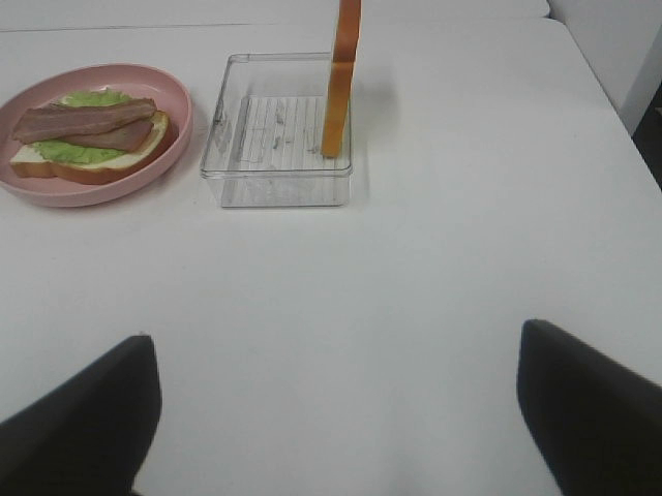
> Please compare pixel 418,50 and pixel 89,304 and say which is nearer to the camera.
pixel 89,304
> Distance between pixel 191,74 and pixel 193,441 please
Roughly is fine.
435 millimeters
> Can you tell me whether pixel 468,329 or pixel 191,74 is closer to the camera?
pixel 468,329
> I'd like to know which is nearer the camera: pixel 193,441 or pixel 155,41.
pixel 193,441
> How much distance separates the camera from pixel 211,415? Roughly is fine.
354 millimeters
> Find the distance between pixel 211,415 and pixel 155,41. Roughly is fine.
508 millimeters
